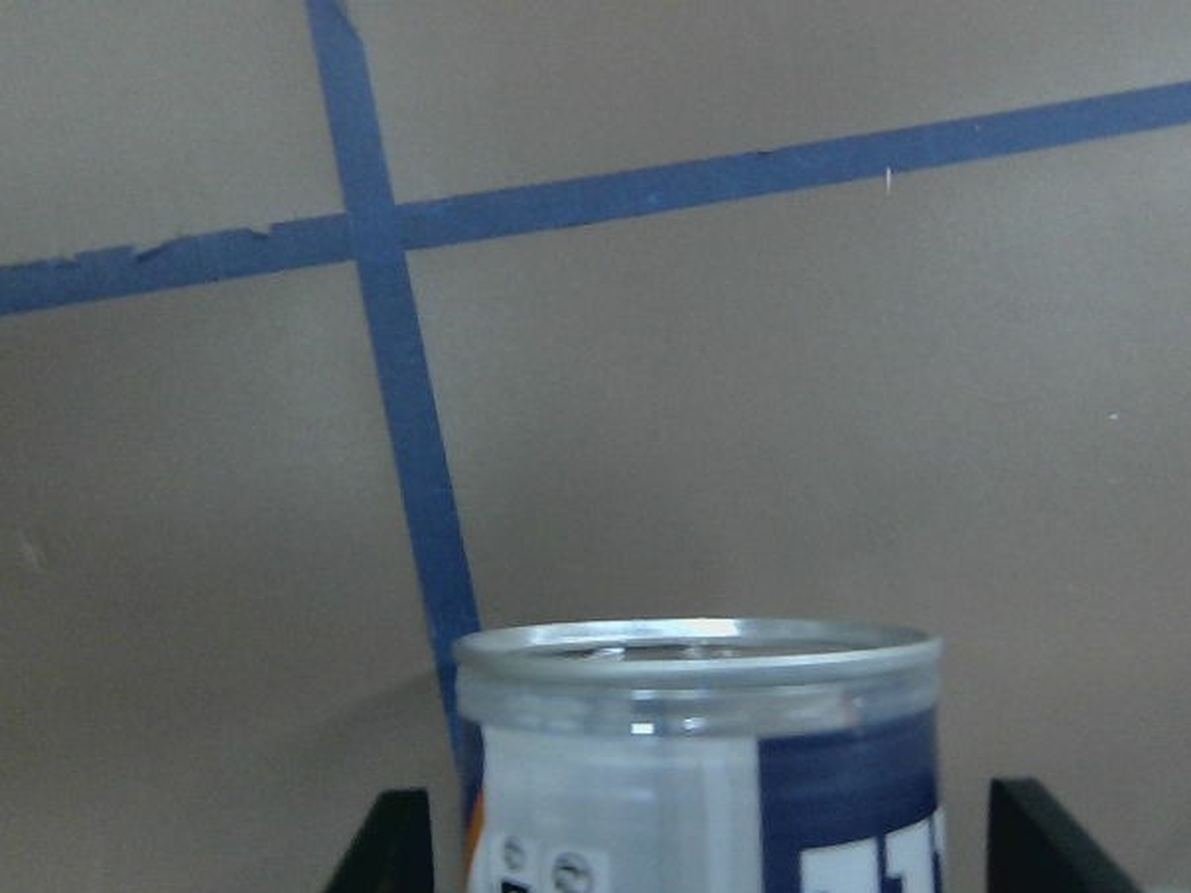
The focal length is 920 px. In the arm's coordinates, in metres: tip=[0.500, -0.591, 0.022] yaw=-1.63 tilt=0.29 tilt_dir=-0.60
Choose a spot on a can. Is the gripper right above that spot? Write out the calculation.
Can: at (700, 791)
Spot straight below the gripper: (703, 805)
Gap right in the picture ≈ -0.005 m
Gap up in the picture ≈ 0.007 m
Picture right, in the arm's axes = (cos(yaw), sin(yaw)) = (cos(-1.63), sin(-1.63)) = (-0.059, -0.998)
Picture up, in the arm's axes = (-sin(yaw), cos(yaw)) = (0.998, -0.059)
Move = gap right × picture right + gap up × picture up = -0.005 × (-0.059, -0.998) + 0.007 × (0.998, -0.059) = (0.007, 0.005) m
New position = tip + move = (0.500, -0.591) + (0.007, 0.005) = (0.507, -0.586) m
Length of the move = √(0.007² + 0.005²) = 0.009 m
Lined up (within 0.02 m)? 0.009 < 0.02, so yes
